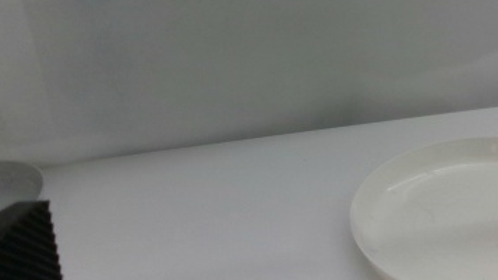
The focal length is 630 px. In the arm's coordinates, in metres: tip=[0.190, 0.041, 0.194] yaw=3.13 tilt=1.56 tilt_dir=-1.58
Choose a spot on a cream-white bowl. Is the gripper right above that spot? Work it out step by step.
Cream-white bowl: at (480, 222)
Where the gripper would land: below the image
Offset right in the image ≈ 0.099 m
Offset up in the image ≈ 0.269 m
Image right, in the arm's axes = (cos(yaw), sin(yaw)) = (cos(3.13), sin(3.13)) = (-1.000, 0.012)
Image up, in the arm's axes = (-sin(yaw), cos(yaw)) = (-0.012, -1.000)
Move = offset right × image right + offset up × image up = 0.099 × (-1.000, 0.012) + 0.269 × (-0.012, -1.000) = (-0.102, -0.268) m
New position = tip + move = (0.190, 0.041) + (-0.102, -0.268) = (0.088, -0.227) m
Length of the move = √((-0.102)² + (-0.268)²) = 0.287 m
Lined up (within 0.02 m)? 0.287 ≥ 0.02, so no
